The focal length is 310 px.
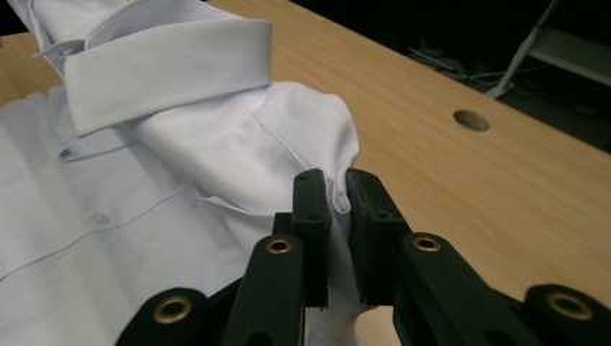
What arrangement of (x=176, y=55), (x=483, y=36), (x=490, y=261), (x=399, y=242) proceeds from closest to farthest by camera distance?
(x=399, y=242) < (x=176, y=55) < (x=490, y=261) < (x=483, y=36)

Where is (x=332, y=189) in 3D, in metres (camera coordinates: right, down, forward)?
(0.009, 0.006, 0.104)

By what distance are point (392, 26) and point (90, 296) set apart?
2125mm

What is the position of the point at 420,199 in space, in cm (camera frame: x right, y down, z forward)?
(11.7, 2.7, 31.9)

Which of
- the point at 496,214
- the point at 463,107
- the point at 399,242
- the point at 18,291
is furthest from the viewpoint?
the point at 463,107

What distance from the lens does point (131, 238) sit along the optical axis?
0.25 metres

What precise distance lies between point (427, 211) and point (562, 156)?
234 mm

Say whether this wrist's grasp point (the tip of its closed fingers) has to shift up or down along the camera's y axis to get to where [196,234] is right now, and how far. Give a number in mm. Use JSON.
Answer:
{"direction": "down", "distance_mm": 44}

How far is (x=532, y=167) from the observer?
0.37m

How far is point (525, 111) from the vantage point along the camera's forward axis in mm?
1784

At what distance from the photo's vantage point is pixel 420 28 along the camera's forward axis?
6.773 feet

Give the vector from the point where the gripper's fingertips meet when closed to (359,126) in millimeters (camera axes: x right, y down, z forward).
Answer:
(60, -65, 282)

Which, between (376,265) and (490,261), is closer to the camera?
(376,265)

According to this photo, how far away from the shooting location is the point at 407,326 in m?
0.07

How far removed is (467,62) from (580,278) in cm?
214.4

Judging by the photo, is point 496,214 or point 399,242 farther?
point 496,214

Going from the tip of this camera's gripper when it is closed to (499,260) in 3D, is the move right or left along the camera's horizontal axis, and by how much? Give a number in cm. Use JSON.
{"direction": "right", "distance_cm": 16.5}

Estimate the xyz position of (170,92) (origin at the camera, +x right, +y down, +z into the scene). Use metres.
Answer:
(-0.071, -0.042, 0.166)

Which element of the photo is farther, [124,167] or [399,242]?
[124,167]

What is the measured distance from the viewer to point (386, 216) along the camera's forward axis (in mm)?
78

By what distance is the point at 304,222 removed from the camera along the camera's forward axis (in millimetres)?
74

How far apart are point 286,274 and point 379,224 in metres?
0.03

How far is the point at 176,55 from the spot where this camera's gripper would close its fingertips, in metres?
0.12

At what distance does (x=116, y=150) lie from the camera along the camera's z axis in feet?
1.03

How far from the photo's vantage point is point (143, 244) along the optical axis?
25.0cm

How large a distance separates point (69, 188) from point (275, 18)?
480mm
